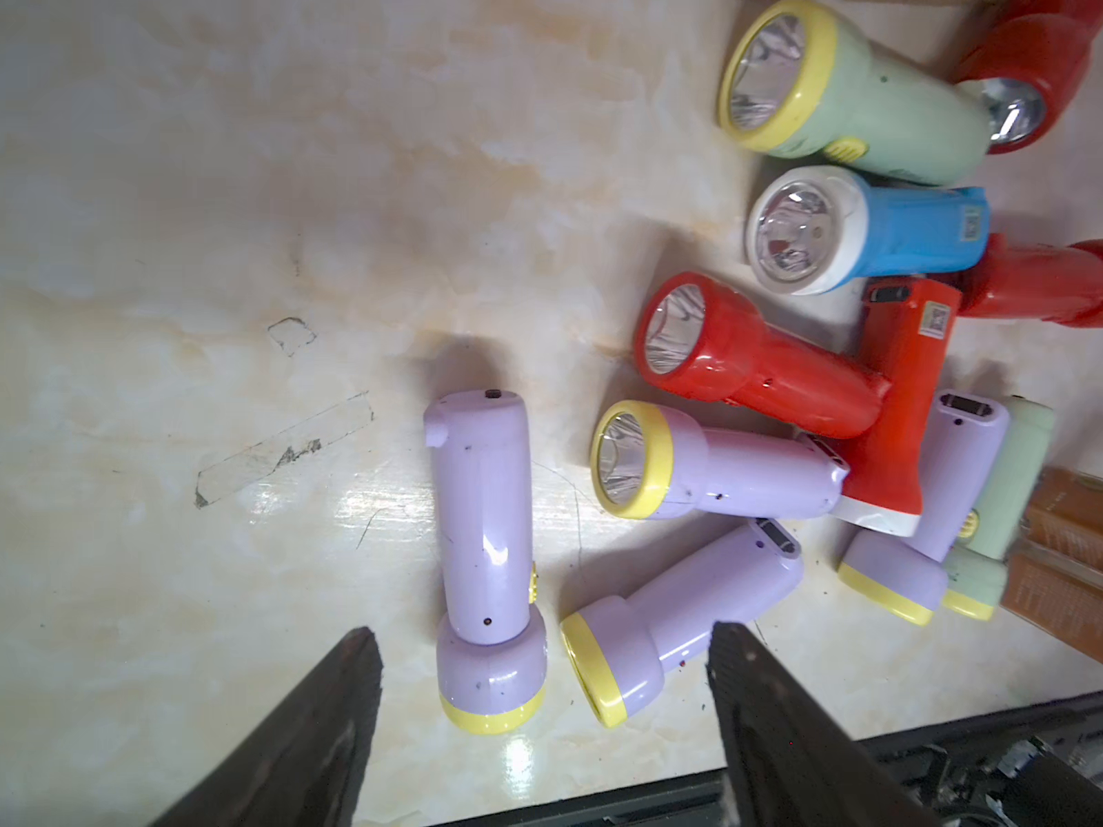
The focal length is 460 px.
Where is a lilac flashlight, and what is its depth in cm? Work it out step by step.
Location: (891, 566)
Opposite edges: (881, 604), (977, 396)
Apparent size = sqrt((977 - 881)**2 + (604 - 396)**2) = 229 px
True size ~ 11.7 cm
Depth = focal length * true size / apparent size = 460 * 11.7 / 229 = 23.5 cm
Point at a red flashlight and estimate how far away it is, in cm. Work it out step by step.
Location: (1024, 291)
Opposite edges: (1050, 320), (1054, 246)
Apparent size = sqrt((1054 - 1050)**2 + (320 - 246)**2) = 74 px
True size ~ 3.7 cm
Depth = focal length * true size / apparent size = 460 * 3.7 / 74 = 23.0 cm
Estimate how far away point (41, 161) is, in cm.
13.5
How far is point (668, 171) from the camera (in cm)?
19.4
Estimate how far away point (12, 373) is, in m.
0.14
